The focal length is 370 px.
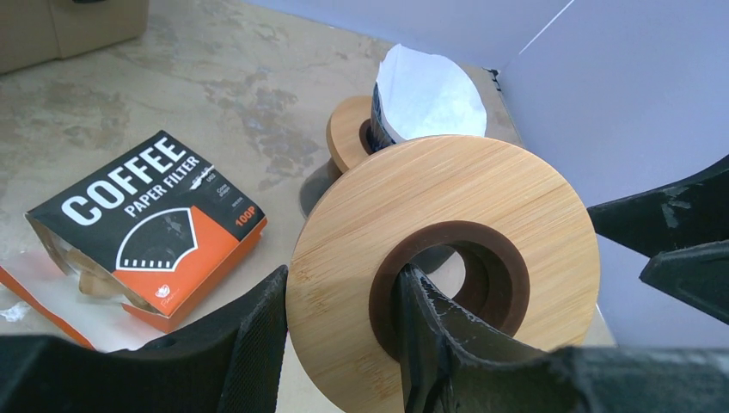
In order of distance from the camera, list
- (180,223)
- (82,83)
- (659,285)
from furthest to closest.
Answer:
(82,83), (180,223), (659,285)

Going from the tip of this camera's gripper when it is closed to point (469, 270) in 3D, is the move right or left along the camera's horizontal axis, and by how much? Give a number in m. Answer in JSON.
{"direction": "right", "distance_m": 0.050}

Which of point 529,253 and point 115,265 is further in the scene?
point 115,265

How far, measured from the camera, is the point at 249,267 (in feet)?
1.29

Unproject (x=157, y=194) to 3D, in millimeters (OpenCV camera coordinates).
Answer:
(-190, -13, 328)

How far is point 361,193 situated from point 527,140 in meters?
0.82

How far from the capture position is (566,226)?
0.13 m

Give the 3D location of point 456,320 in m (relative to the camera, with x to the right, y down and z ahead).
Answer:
(0.021, 0.027, 0.089)

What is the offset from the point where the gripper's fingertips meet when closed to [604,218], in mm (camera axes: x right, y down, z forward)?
(157, -18, 84)

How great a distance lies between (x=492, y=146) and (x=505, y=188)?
1.5cm

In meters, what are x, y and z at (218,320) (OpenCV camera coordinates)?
(-0.036, 0.027, 0.088)

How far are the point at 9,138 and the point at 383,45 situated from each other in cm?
57.2

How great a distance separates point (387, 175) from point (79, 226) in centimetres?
29.0

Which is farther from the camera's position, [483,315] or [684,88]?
[684,88]

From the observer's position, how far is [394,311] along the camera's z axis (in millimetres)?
134

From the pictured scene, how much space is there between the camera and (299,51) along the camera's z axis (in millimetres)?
584

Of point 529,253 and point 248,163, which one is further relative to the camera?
point 248,163

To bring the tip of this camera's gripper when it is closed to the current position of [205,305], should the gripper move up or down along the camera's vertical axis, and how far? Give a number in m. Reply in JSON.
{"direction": "down", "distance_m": 0.069}

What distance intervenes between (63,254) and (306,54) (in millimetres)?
432

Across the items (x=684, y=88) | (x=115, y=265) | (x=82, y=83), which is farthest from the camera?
(x=684, y=88)

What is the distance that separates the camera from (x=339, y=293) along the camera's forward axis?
0.418 feet

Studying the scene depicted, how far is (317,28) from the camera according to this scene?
63.3cm

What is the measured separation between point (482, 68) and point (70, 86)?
80.1 centimetres

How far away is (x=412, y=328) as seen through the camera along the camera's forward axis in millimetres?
110

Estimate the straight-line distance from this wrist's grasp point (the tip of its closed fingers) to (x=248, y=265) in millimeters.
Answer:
277

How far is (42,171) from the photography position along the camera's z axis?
0.34 meters

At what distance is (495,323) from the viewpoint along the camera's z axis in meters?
0.14
